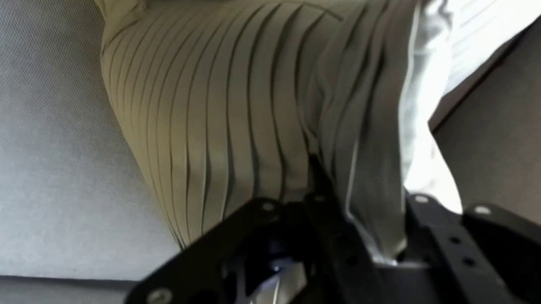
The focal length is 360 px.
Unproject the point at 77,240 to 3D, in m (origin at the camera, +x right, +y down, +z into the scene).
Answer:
(-0.194, 0.090, 0.369)

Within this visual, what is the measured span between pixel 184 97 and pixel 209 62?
0.020 metres

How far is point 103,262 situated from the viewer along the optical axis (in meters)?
0.398

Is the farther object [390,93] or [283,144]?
[283,144]

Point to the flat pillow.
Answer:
(497, 18)

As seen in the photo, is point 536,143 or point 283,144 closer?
point 283,144

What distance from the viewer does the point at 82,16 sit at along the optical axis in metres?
0.253

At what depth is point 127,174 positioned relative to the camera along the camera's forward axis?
33.8cm

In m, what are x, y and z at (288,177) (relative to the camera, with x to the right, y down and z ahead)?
(0.007, 0.010, 0.143)

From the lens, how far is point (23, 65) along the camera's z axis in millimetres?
262

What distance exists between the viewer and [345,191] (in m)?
0.121

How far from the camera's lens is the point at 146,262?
16.46 inches

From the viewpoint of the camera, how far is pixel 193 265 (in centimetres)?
9.3

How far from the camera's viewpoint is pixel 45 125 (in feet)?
0.958

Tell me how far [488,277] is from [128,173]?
31.3 centimetres

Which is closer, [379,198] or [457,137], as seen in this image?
[379,198]

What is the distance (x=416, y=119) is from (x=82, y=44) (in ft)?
0.801

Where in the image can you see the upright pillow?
[204, 111]

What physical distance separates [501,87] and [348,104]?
32.0cm
